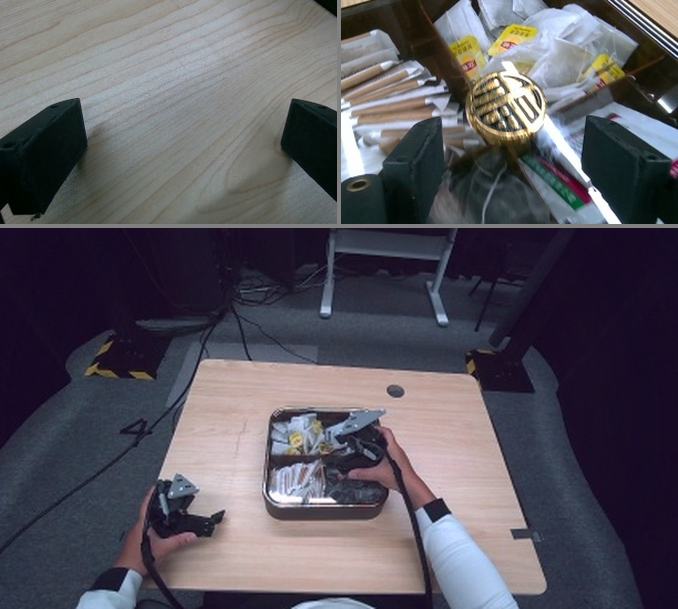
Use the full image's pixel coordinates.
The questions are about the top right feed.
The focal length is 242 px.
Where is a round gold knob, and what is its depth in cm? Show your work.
Position in the image: (505, 109)
Edge pixels: (475, 85), (537, 131)
Apparent size = sqrt((537 - 475)^2 + (131 - 85)^2) = 77 px
Actual size ≈ 3.2 cm
Depth = focal length * actual size / apparent size = 242 * 3.2 / 77 = 10.1 cm
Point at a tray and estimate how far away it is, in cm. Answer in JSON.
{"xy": [645, 32], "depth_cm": 16.3}
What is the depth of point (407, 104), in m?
0.142
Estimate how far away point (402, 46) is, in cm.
19.4
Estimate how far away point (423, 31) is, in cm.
19.5
